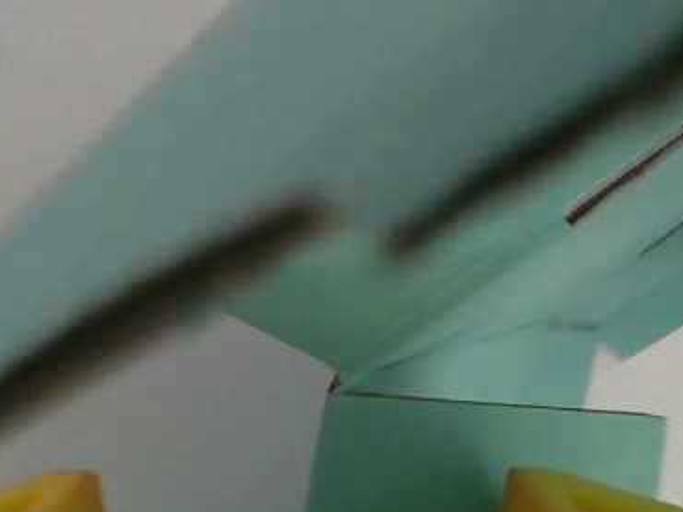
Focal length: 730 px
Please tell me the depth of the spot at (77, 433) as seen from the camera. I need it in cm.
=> 15.0 centimeters
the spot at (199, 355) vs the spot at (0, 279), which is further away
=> the spot at (199, 355)
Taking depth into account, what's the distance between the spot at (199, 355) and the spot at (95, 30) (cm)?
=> 8.2 centimeters
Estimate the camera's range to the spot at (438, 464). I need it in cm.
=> 9.4 centimeters
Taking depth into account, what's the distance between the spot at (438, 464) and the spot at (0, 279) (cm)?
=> 9.9 centimeters
